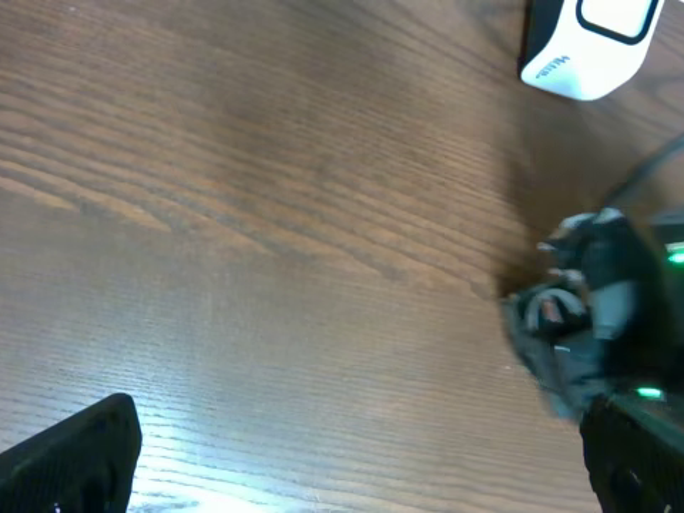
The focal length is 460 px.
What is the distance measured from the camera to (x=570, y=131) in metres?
0.425

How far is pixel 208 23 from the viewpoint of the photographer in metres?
0.349

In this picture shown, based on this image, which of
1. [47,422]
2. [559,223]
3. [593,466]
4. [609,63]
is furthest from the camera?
[559,223]

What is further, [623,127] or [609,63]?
[623,127]

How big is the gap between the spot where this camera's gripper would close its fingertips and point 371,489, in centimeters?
30.5

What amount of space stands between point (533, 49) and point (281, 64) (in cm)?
21.5

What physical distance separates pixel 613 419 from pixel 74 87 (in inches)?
14.50

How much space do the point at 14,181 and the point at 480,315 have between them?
36.0cm

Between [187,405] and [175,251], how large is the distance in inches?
4.32

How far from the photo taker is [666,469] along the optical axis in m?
0.066

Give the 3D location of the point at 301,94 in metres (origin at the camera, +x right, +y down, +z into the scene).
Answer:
(-0.032, -0.126, 0.363)

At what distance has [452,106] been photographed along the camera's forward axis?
395mm

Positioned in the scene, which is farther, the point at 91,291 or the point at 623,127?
the point at 623,127

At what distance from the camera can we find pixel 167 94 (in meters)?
0.339

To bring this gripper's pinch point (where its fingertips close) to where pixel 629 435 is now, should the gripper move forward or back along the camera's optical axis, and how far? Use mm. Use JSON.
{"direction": "back", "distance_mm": 20}

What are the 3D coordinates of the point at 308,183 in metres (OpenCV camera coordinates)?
(-0.026, -0.057, 0.361)

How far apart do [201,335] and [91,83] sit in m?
0.193

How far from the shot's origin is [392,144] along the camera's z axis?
380mm

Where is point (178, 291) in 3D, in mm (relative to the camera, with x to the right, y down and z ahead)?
(-116, 25, 334)

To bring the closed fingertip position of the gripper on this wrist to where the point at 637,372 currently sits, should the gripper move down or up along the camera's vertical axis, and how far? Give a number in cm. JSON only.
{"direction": "down", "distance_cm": 3.4}

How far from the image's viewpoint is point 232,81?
351 mm

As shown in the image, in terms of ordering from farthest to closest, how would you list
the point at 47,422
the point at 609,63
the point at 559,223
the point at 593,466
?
the point at 559,223, the point at 609,63, the point at 47,422, the point at 593,466

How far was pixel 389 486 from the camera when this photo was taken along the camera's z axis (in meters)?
0.364

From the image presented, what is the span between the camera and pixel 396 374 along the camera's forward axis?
0.370 meters

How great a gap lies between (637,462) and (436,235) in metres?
0.319

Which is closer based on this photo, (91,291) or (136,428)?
(136,428)

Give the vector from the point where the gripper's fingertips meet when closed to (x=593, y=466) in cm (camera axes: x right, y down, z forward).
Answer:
(4.6, 0.6, -0.9)
